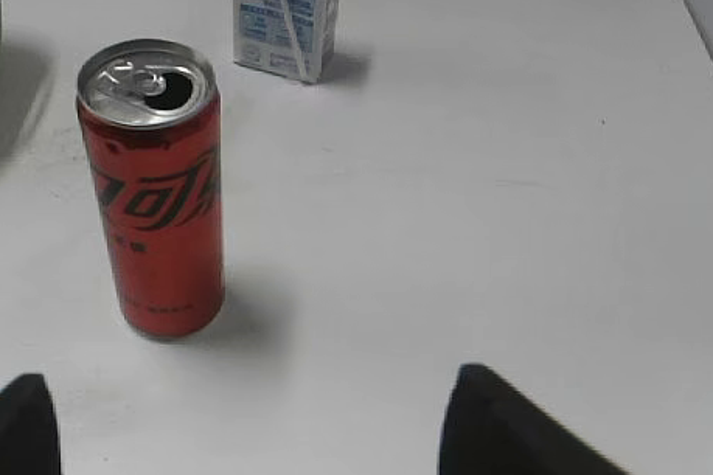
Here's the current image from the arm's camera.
1. Lateral shift needed to align the end effector with the can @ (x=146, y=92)? Roughly is fine.
left: 4 centimetres
2. Along the approach vector, what's the offset from the TCP to the can? Roughly is fine.
18 centimetres
3. From the camera's perspective on the wrist, up or down to point at the can?
up
